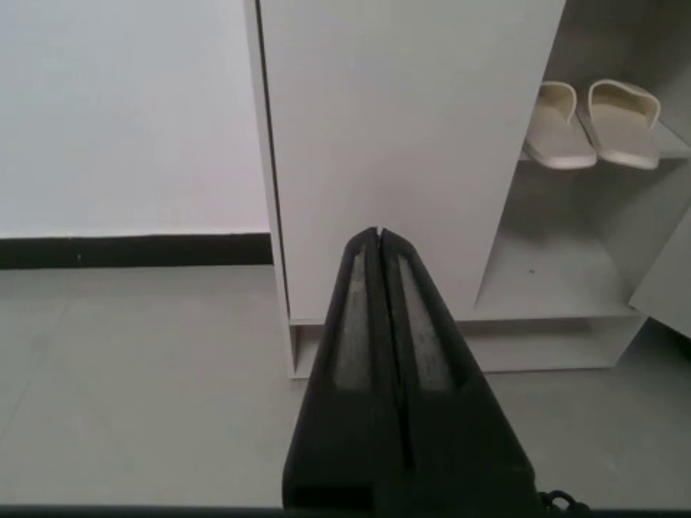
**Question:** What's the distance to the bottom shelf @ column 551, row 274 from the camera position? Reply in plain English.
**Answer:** It's 80.0 centimetres away.

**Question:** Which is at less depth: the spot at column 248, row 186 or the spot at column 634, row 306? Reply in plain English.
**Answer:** It looks like the spot at column 634, row 306 is nearer.

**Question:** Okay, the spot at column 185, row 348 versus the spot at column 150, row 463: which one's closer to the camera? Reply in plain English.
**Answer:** the spot at column 150, row 463

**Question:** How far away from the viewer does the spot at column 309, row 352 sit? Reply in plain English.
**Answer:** Estimated at 81.4 centimetres.

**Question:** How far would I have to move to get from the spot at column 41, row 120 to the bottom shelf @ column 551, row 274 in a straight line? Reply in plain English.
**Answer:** About 90.2 centimetres.

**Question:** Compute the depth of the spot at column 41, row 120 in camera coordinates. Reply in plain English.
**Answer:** Maybe 78.6 centimetres.

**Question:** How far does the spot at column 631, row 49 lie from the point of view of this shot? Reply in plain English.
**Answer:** That's 76.6 centimetres.

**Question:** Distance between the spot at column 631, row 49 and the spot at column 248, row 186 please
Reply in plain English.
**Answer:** The distance is about 68.9 centimetres.

